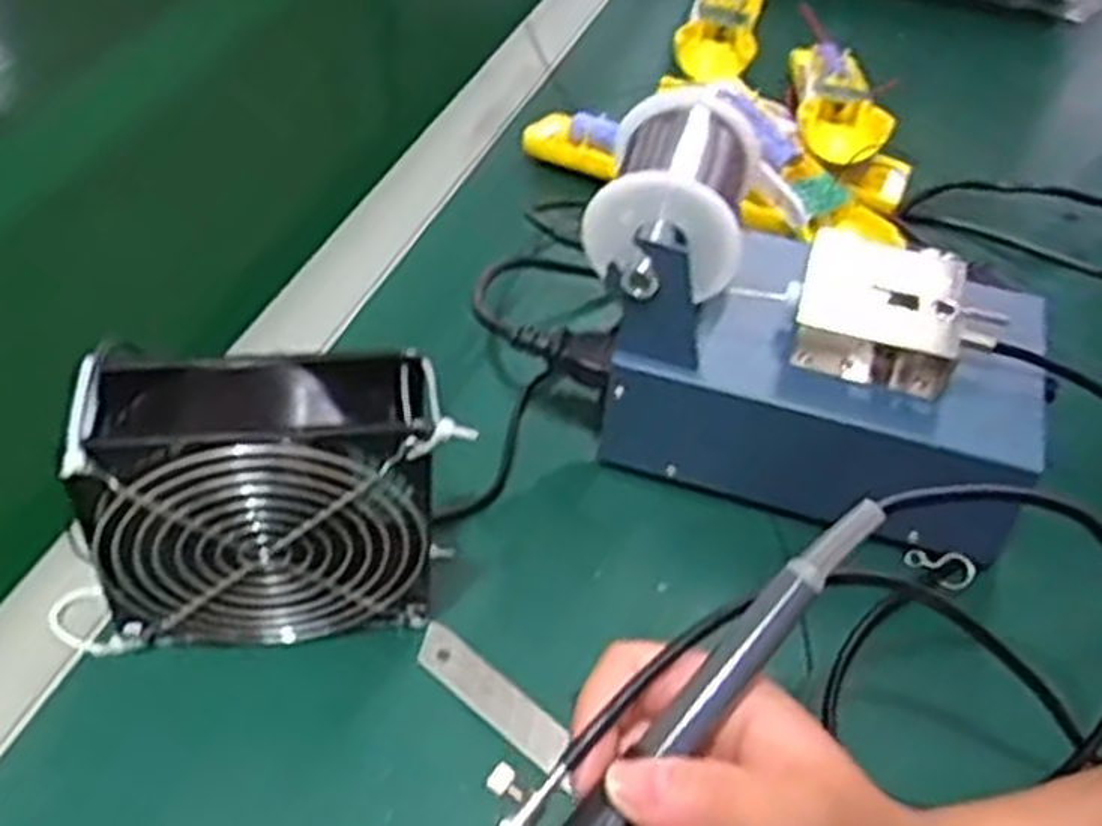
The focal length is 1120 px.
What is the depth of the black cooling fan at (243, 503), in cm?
42.3
